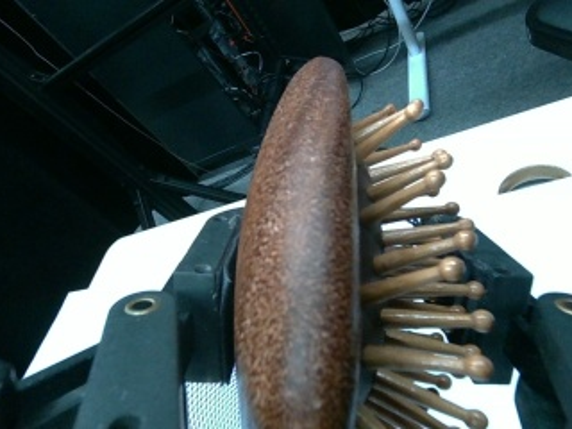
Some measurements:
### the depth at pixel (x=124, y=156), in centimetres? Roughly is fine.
144 centimetres

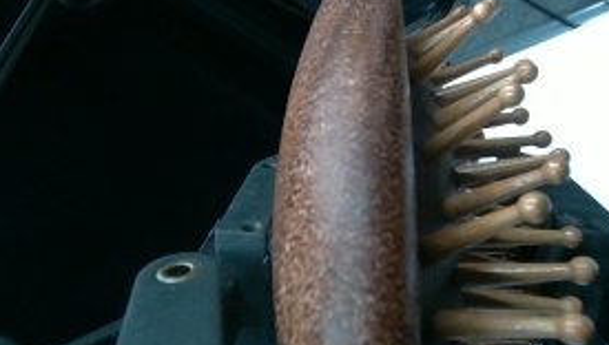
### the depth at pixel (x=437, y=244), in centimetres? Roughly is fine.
7 centimetres

